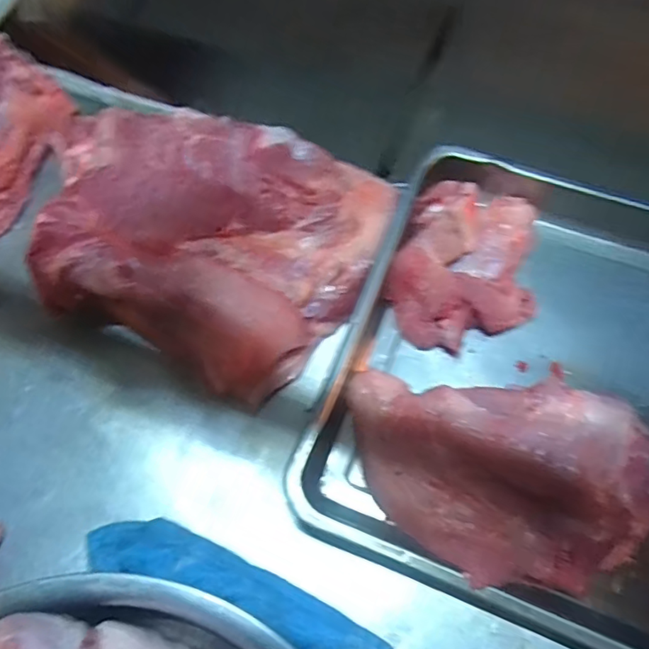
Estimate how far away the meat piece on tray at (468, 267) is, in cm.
51.0
